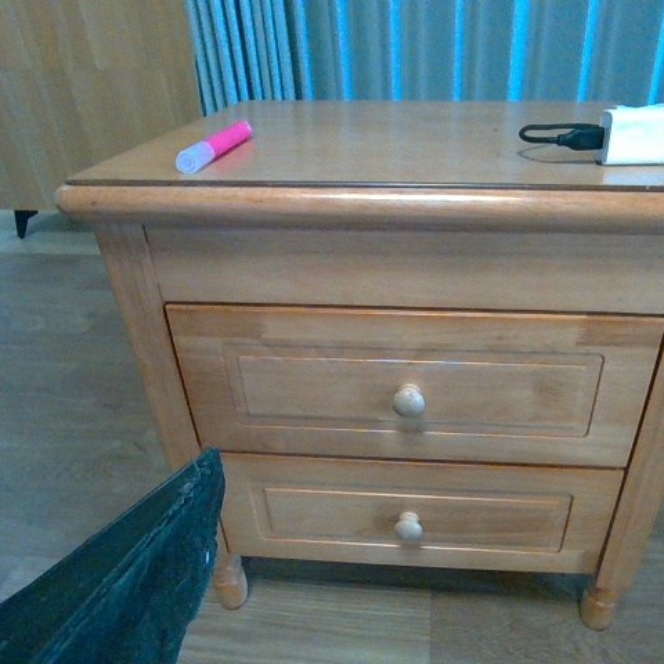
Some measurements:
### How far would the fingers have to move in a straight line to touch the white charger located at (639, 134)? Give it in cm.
Roughly 35.6 centimetres.

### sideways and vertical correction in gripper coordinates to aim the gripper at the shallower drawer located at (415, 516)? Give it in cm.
Right by 1.0 centimetres and down by 33.2 centimetres.

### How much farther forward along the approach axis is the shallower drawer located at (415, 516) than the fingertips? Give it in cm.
Roughly 28.7 centimetres.

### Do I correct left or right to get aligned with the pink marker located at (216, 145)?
Left.

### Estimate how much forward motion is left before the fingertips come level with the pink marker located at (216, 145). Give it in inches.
Roughly 14.0 inches.

